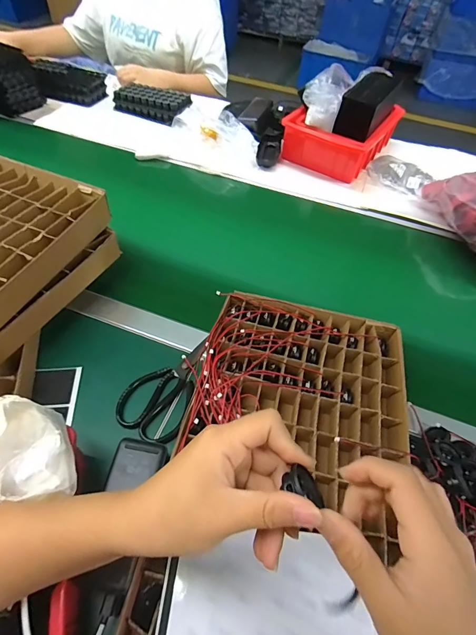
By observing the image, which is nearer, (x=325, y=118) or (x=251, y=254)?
(x=325, y=118)

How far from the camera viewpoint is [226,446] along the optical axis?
0.20 m

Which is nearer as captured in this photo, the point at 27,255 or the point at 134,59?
the point at 27,255

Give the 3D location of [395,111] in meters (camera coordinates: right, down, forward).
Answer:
(0.388, -0.507, 0.862)

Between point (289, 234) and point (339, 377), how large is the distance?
2.184 feet

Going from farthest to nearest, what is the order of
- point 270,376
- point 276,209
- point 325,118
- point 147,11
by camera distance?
point 147,11 → point 276,209 → point 325,118 → point 270,376

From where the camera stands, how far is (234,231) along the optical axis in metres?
1.04

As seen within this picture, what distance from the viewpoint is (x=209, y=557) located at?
0.32m

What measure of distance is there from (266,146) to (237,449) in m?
0.83

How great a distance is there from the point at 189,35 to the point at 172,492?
1.33 metres

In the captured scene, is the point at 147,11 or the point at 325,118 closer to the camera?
the point at 325,118

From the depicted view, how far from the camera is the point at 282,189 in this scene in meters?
0.79

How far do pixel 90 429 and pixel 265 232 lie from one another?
765 mm

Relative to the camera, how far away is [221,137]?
861mm

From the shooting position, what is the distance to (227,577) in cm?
31.2

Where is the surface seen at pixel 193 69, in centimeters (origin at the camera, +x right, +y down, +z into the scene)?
(-14.3, -79.8, 113.0)

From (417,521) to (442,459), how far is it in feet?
0.88

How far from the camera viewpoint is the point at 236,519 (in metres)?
0.19

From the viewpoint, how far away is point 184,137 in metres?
0.85

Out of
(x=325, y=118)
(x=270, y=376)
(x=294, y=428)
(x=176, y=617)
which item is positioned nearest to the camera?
(x=176, y=617)

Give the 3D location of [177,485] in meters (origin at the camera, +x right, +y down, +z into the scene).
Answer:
(-0.034, 0.096, 0.200)

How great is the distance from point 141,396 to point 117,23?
4.305 ft

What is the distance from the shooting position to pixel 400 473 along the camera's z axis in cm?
18.9
